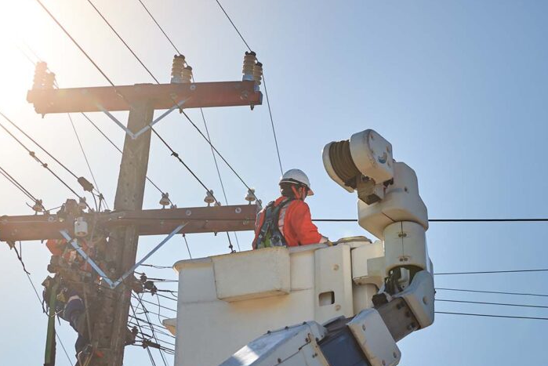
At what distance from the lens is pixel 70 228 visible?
9.54 m

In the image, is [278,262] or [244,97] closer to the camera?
[278,262]

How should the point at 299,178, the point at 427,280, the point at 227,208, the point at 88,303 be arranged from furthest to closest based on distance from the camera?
1. the point at 227,208
2. the point at 88,303
3. the point at 299,178
4. the point at 427,280

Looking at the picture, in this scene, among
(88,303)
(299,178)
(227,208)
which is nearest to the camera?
(299,178)

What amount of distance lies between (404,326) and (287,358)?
1.21 meters

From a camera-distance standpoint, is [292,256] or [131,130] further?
[131,130]

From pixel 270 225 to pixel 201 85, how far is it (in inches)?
182

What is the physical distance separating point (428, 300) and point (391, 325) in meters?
0.36

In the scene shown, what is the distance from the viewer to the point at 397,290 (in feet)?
16.4

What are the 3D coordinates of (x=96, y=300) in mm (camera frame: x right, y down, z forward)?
(-1994, 1318, 8855)

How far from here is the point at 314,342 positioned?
3.95m

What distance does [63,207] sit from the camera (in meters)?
9.75

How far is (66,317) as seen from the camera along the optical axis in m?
9.03

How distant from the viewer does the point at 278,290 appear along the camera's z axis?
540cm

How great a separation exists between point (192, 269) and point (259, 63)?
18.8 feet

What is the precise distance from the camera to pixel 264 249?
5.53m

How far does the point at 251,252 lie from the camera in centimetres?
555

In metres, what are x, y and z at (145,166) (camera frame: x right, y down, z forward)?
(-1.58, -0.20, 9.74)

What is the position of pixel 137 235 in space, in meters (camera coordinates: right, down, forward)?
(-1.61, 0.62, 9.35)

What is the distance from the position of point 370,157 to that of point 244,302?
1.43m

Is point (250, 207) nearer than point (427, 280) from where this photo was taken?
No

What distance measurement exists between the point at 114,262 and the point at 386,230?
15.5 feet

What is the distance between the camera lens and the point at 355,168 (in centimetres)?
511
